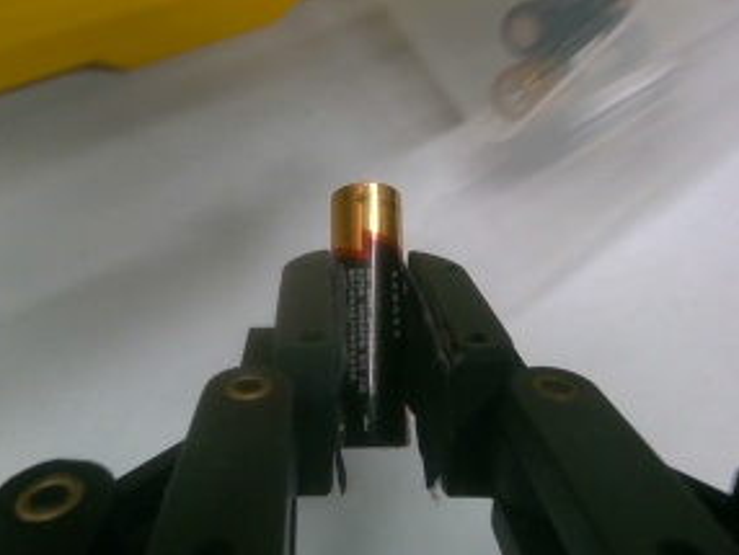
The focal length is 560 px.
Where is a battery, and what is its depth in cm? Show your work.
Position in the image: (365, 215)
Endpoints: (363, 183), (379, 444)
Size in pixels = √((379 − 363)² + (444 − 183)²) = 261 px
Physical size ≈ 4.1 cm
Distance from the camera = focal length × physical size ÷ size in pixels = 560 × 4.1 ÷ 261 = 8.8 cm
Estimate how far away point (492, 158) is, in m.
0.17
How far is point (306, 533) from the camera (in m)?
0.13
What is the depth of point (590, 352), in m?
0.16
